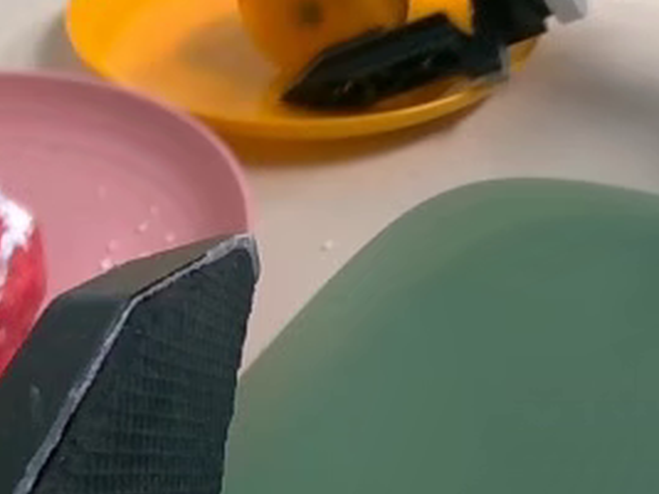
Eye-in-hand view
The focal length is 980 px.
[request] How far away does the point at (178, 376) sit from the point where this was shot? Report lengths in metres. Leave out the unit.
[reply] 0.085
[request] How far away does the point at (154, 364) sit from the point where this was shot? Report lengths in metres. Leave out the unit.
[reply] 0.081
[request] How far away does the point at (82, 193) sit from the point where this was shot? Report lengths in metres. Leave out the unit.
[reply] 0.343
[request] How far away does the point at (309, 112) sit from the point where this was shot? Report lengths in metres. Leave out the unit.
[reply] 0.378
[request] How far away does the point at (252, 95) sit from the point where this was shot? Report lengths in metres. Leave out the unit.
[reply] 0.389
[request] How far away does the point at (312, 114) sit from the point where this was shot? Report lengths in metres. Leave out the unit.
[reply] 0.377
